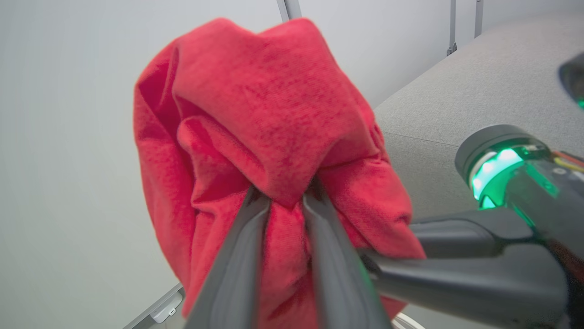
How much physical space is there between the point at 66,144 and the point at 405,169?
0.700 m

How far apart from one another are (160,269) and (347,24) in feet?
3.268

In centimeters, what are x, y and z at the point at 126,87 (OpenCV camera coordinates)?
(-35.5, -15.0, 46.8)

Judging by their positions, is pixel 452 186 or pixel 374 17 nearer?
pixel 452 186

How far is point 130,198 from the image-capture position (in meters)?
0.525

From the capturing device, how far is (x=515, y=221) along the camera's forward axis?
0.079 metres

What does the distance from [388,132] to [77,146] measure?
66.5 cm

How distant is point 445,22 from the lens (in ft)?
3.918

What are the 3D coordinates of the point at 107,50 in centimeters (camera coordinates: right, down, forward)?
(-37.2, -21.6, 43.3)

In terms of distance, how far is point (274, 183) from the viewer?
0.078 metres

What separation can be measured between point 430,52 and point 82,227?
62.42 inches

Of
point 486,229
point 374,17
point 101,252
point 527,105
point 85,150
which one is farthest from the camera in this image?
point 374,17

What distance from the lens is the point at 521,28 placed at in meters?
0.700

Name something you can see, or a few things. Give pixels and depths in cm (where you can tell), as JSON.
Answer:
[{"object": "white panel", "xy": [68, 136], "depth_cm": 42.9}, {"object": "red garment", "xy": [256, 114]}, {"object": "grey seat", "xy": [479, 92], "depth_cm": 45.7}, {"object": "green light", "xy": [492, 172]}]

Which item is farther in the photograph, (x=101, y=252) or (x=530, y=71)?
(x=101, y=252)

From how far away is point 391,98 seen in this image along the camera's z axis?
621mm

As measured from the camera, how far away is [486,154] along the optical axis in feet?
0.359

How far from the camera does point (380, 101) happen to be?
1.045 meters
